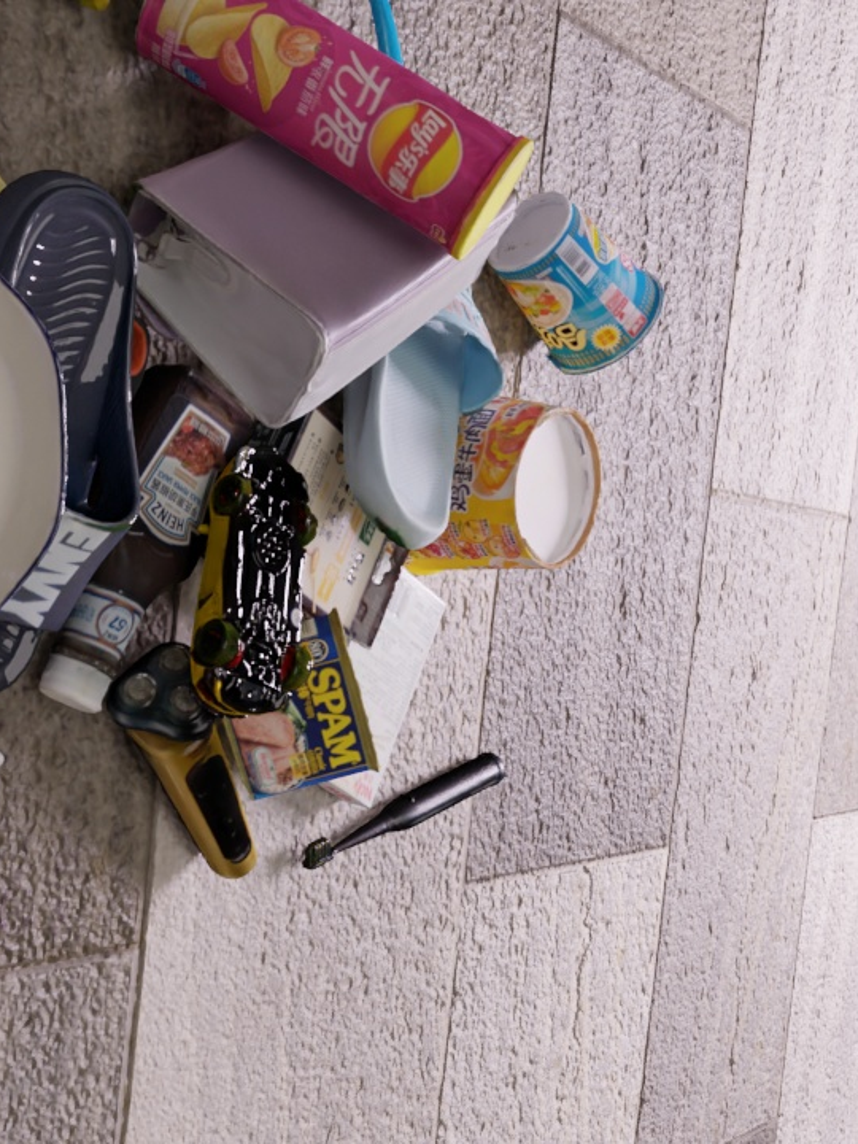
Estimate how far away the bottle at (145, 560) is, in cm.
81.0
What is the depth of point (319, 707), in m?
0.85
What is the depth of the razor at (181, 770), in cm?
85.2
